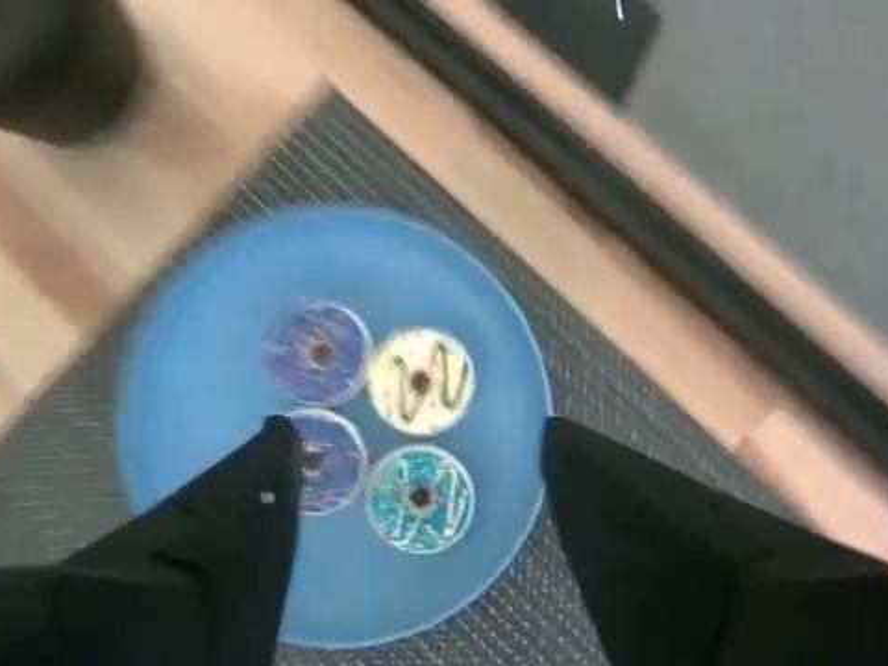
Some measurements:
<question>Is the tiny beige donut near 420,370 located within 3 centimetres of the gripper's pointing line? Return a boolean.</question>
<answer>False</answer>
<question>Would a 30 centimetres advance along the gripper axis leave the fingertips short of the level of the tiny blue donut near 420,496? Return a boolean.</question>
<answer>False</answer>
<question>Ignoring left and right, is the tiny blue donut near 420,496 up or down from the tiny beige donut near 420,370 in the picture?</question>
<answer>Down.</answer>
